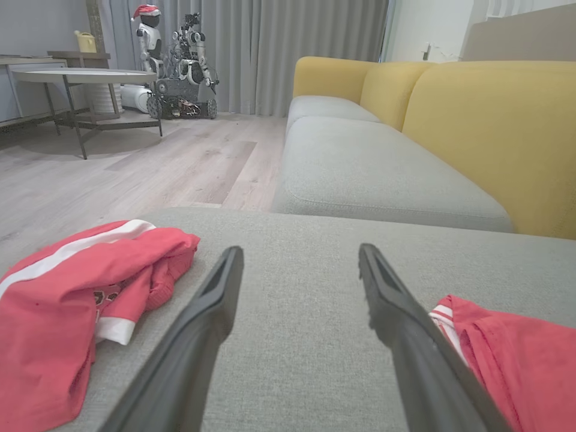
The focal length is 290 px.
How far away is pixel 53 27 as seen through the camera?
2.53 metres

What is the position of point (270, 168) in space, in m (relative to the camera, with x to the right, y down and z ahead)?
(-0.109, -0.293, 1.859)

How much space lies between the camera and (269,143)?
97.72 inches

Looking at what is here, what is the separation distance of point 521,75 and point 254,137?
6.794 ft

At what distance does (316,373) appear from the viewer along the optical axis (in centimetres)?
22.5

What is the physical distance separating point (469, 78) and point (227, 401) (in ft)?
3.96

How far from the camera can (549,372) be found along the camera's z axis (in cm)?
19.4

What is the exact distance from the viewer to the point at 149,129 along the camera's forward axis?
2.57 meters

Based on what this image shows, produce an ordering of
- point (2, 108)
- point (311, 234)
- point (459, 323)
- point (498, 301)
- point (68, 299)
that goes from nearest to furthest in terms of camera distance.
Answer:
point (68, 299) < point (459, 323) < point (498, 301) < point (311, 234) < point (2, 108)

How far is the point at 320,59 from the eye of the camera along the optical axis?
2.73 metres

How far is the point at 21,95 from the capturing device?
1.91m

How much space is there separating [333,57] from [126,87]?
2282 mm

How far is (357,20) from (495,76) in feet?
9.65

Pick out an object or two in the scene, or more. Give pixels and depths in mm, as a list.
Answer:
- red garment [563,372]: 194 mm
- round table [83,78]: 1676 mm
- wooden floor [65,174]: 1542 mm

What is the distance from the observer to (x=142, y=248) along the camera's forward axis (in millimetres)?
287

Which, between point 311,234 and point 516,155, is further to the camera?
point 516,155

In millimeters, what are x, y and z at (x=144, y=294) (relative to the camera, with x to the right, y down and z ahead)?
(-127, 70, 261)

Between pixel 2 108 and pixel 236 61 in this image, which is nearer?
pixel 2 108
